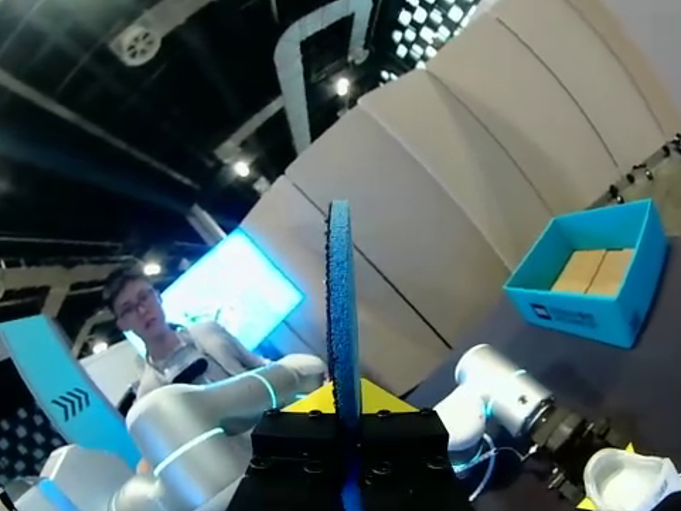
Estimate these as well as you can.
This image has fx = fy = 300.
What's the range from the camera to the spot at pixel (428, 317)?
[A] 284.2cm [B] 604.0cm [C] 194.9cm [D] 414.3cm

[C]

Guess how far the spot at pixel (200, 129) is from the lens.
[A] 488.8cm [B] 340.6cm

[A]

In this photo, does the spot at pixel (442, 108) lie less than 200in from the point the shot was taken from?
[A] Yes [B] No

[A]

